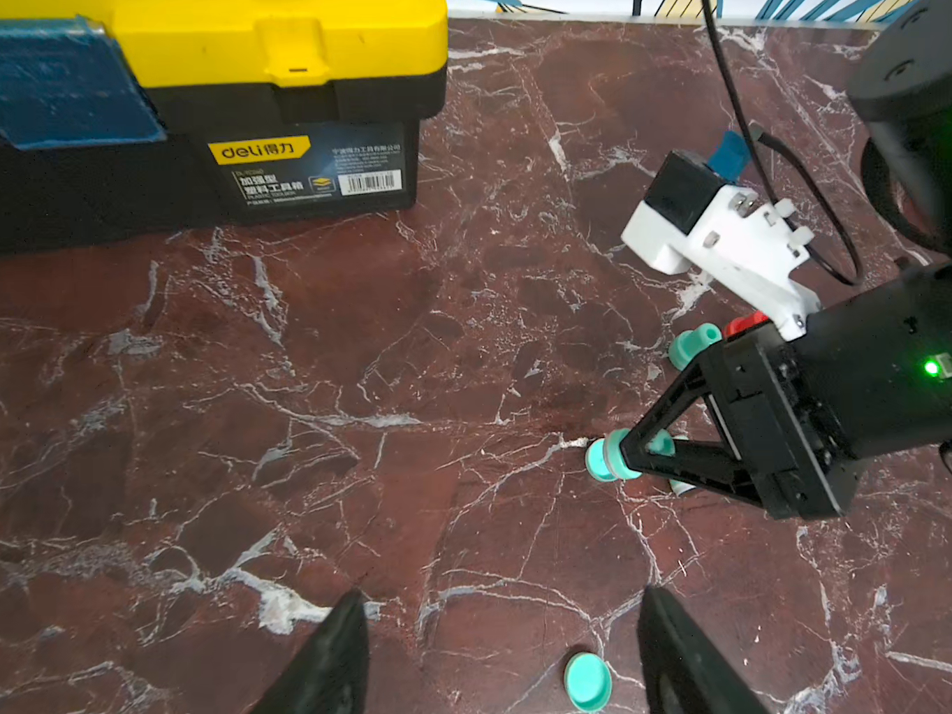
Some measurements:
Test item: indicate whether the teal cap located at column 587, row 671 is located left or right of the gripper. right
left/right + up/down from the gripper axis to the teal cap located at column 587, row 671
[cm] right by 4.8 cm / down by 19.6 cm
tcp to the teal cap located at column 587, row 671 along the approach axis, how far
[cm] 10.1 cm
